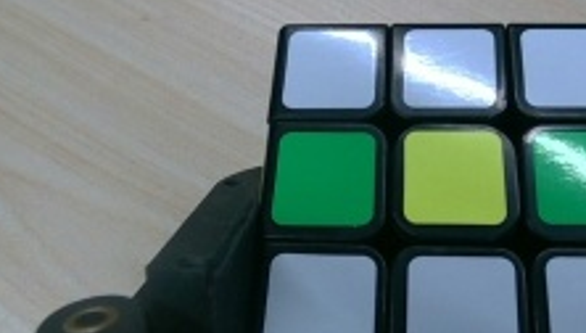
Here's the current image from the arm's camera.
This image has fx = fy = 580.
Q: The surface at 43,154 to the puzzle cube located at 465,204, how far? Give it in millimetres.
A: Roughly 126 millimetres in a straight line.
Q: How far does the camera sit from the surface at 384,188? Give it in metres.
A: 0.075 metres, roughly.
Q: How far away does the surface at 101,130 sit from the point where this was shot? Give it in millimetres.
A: 163 millimetres or so.
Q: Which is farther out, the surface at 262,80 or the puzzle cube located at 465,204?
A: The surface at 262,80, I'd say.
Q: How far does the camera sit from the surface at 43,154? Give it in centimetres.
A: Roughly 16.3 centimetres.
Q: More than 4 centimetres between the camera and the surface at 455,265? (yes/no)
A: yes
